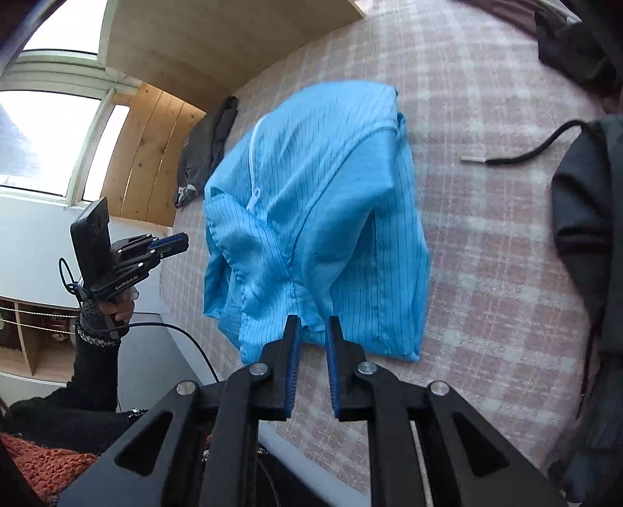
Tell me the distance from the camera to pixel (398, 345). Report lengths in inches. Number only. Answer: 5.6
Tell me which of pixel (197, 392) and pixel (506, 188) is more distant from the lens. Answer: pixel (506, 188)
How distant is pixel (398, 345) from pixel (197, 392)? Report lengths in inches. Number only. Answer: 4.8
